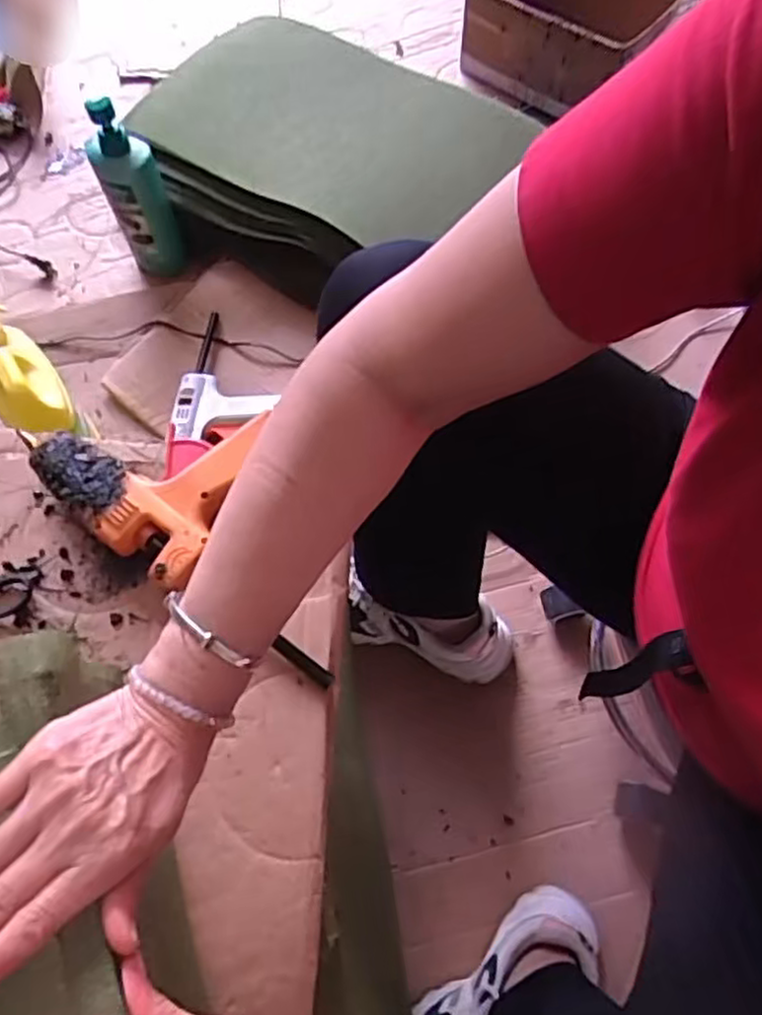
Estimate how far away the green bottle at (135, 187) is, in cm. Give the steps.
Edges: (94, 98), (177, 276)
Physical span ~ 26.2 cm
Span in pixels = sqrt((177 - 94)**2 + (276 - 98)**2) = 196 px
Focal length ~ 710 px
Distance from the camera = focal length * physical span / span in pixels = 710 * 26.2 / 196 = 94.9 cm
